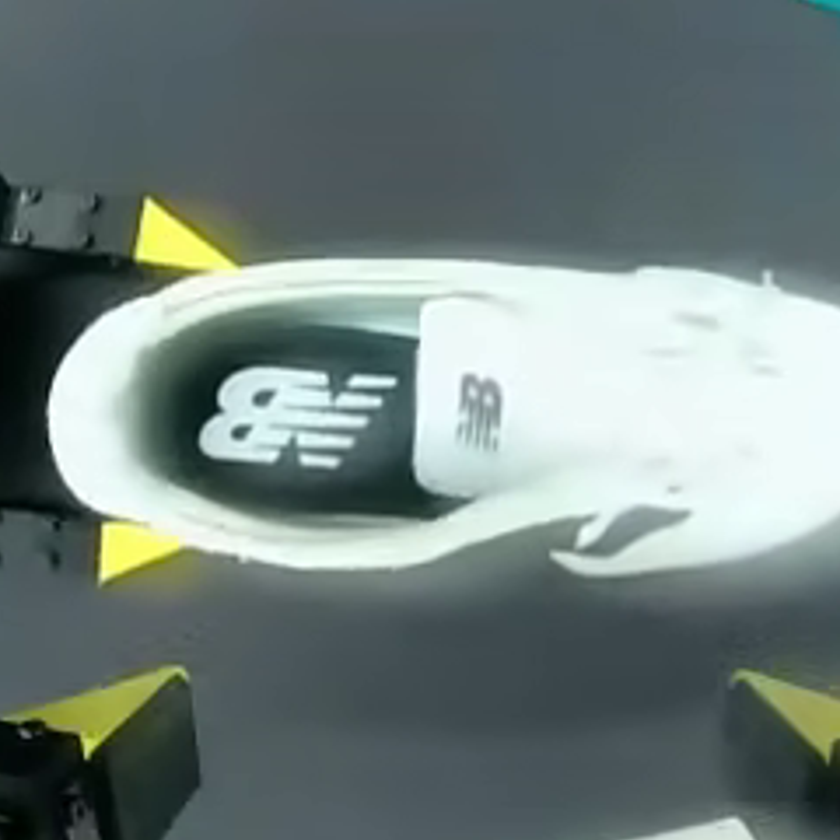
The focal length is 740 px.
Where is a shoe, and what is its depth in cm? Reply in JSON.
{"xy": [348, 411], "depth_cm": 22.8}
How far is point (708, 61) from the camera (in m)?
0.287
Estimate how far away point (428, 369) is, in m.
0.180
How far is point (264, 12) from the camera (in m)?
0.253
